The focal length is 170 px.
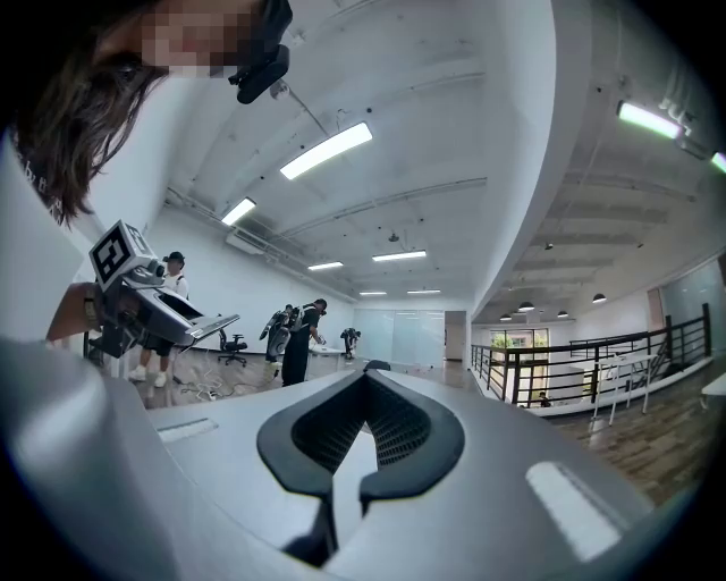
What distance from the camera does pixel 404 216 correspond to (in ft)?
11.085

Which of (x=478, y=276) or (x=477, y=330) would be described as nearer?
(x=478, y=276)

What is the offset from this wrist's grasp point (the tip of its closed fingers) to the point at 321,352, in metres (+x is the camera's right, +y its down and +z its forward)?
(-0.686, 0.993, 2.520)

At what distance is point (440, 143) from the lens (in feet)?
5.617

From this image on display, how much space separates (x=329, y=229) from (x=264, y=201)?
64.97 inches

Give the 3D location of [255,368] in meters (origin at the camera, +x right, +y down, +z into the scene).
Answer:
(-2.440, 1.811, 3.267)

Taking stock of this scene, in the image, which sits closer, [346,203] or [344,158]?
[344,158]

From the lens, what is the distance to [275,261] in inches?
187.38

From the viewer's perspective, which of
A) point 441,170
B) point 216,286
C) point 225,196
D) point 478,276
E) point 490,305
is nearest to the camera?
point 441,170

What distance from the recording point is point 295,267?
18.213 ft

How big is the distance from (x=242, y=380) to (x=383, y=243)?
4.478 m

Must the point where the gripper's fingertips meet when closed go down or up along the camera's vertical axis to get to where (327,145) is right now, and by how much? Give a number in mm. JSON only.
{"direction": "up", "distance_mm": 1505}

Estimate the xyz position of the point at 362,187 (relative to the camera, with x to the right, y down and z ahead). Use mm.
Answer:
(-36, -1710, 2694)

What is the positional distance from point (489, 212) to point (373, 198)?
2.023 m

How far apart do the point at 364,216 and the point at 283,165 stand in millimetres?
1875

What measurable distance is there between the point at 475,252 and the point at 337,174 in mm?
3948

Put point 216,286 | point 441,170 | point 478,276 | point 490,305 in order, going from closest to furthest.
point 441,170, point 216,286, point 478,276, point 490,305

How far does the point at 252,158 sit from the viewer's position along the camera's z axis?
2075mm

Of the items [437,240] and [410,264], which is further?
[410,264]

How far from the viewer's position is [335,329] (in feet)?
22.258

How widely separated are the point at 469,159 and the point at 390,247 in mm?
3085

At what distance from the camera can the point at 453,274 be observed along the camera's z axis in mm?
5877

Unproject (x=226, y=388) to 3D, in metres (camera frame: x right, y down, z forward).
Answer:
(-2.096, 1.534, 1.957)

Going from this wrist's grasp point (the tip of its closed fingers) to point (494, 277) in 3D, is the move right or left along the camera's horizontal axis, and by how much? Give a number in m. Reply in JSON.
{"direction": "right", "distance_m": 2.251}

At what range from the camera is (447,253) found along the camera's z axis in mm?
4611

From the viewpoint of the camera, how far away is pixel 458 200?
2674 mm

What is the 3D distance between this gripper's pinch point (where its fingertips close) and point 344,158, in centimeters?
281.5
